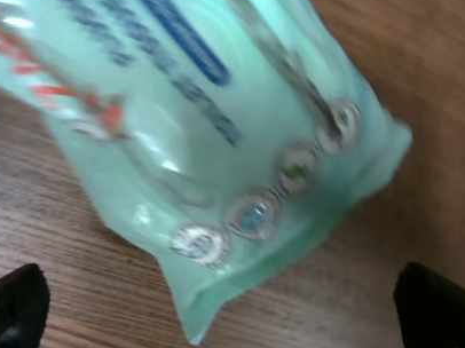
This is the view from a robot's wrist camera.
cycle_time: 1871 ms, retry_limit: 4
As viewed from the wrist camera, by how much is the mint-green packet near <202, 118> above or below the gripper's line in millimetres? 43 up
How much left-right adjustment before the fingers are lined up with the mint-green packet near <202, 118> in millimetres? 4 left
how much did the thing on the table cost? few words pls Can't tell from the photo.
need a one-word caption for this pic Packet
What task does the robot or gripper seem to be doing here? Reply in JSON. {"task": "probably approaching a plastic packet on a wooden surface to pick it up"}
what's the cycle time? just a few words 1871 ms
